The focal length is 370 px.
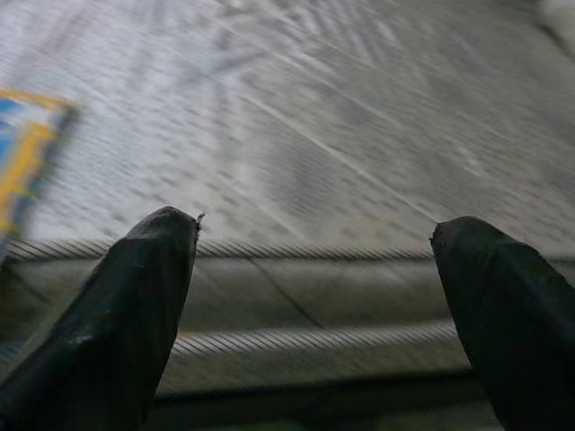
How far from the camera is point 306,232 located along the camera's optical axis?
0.865 feet

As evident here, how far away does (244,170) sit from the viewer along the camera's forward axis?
292 mm

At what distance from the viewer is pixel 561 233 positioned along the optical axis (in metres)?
0.328

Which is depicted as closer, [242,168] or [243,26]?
[242,168]

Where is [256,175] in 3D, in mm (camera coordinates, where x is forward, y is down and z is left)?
(291, -29, 25)

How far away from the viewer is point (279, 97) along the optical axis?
37.4 cm

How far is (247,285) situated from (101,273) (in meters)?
0.182

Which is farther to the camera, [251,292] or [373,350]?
[373,350]

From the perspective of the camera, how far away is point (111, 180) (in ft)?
0.847

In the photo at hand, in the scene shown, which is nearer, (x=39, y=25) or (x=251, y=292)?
(x=251, y=292)

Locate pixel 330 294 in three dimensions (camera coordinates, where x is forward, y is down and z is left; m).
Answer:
(0.255, 0.057, -0.030)

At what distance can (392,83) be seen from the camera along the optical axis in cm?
44.9

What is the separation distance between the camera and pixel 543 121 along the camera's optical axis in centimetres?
47.4

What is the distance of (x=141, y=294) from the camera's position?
2.55 inches

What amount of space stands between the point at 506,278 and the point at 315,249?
0.187 metres

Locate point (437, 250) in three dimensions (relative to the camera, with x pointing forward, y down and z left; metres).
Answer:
(0.102, 0.011, -0.042)

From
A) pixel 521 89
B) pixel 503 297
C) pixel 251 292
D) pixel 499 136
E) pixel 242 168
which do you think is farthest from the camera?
pixel 521 89

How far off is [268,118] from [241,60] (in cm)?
10.8

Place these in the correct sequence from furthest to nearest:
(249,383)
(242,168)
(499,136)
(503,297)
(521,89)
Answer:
1. (521,89)
2. (499,136)
3. (249,383)
4. (242,168)
5. (503,297)

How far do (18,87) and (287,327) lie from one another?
0.960 ft

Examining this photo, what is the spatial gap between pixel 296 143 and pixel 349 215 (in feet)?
0.290

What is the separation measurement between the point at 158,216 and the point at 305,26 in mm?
498

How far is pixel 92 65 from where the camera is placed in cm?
34.5
